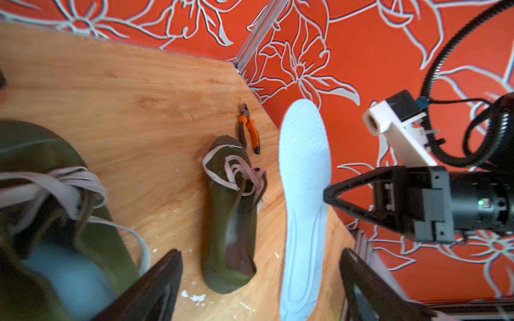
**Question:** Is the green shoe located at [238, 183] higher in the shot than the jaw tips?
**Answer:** yes

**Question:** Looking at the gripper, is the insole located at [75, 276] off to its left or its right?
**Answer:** left

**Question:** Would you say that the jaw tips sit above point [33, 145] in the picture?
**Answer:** no

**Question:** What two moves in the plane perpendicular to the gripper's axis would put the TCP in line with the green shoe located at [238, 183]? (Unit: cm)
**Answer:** left: 3.6, down: 8.6

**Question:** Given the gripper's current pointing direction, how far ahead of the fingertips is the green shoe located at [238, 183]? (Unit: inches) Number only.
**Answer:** 7.3

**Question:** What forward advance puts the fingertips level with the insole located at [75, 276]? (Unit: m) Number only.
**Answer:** 0.030

